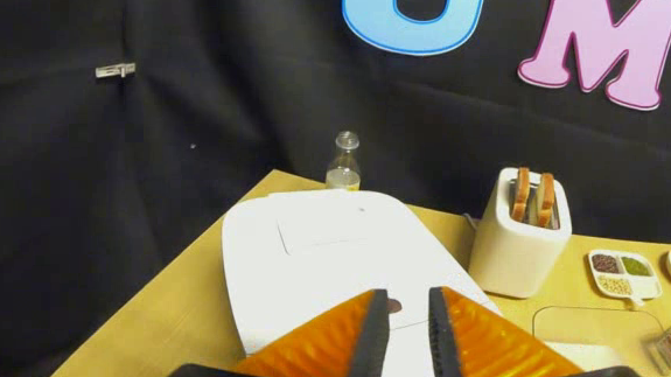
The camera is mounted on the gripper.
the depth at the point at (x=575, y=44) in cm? 56.3cm.
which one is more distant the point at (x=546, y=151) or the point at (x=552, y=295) The point at (x=546, y=151).
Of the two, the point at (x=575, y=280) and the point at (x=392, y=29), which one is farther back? The point at (x=392, y=29).
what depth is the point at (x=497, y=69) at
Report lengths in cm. 64.2cm.
